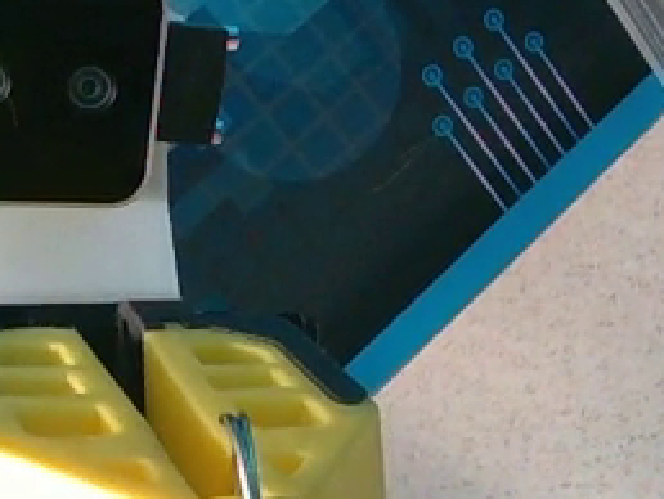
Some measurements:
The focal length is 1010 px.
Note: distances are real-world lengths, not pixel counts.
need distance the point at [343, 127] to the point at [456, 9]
About 13.9 cm.
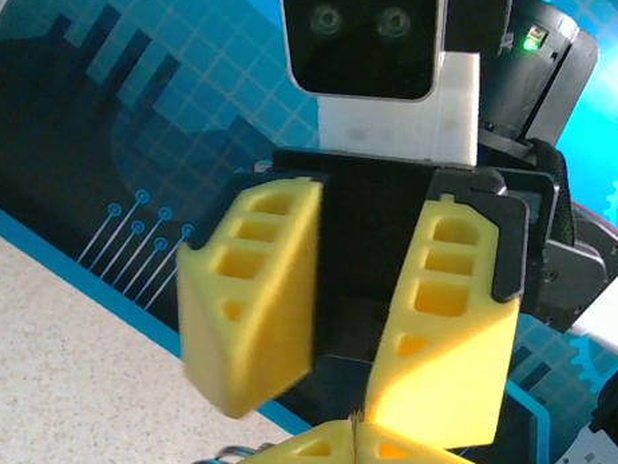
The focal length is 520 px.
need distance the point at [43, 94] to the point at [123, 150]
About 11.4 cm.
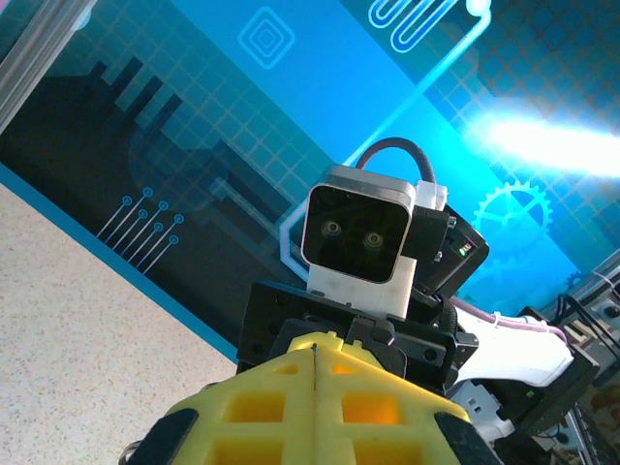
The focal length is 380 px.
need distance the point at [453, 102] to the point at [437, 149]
About 8.4 cm.
